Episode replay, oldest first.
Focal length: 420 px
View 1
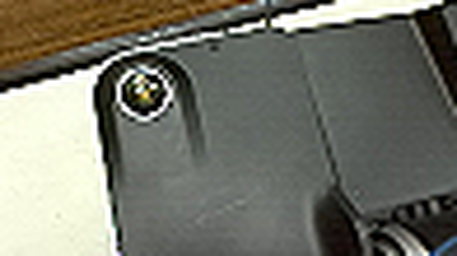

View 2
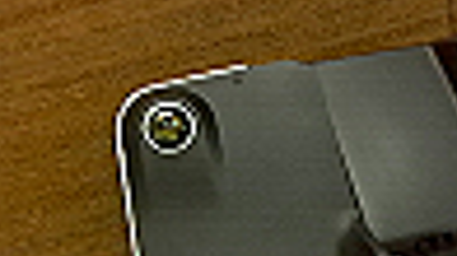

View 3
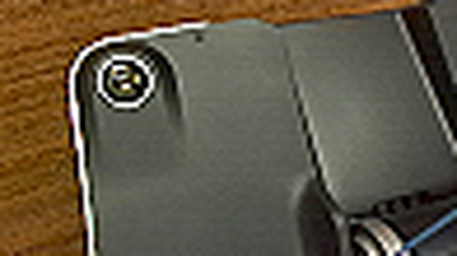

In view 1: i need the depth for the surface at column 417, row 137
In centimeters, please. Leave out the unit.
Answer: 47.8
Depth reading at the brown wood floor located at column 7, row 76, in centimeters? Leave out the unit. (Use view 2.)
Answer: 61.5
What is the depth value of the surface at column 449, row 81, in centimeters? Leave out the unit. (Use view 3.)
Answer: 48.2
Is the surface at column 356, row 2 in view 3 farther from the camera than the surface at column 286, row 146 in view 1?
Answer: Yep.
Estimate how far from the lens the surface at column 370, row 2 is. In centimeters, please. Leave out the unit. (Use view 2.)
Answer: 62.0
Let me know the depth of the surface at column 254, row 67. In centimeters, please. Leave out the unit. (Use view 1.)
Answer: 46.2
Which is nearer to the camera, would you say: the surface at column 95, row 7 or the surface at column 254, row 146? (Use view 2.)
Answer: surface at column 254, row 146
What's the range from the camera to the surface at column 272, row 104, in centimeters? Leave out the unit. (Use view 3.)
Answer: 45.0
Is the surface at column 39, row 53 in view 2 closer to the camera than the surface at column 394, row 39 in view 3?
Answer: Nope.
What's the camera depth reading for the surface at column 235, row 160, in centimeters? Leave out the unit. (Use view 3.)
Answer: 43.1
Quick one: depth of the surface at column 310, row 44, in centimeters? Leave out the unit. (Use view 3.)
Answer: 50.0
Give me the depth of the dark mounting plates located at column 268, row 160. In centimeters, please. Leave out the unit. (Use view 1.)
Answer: 43.7
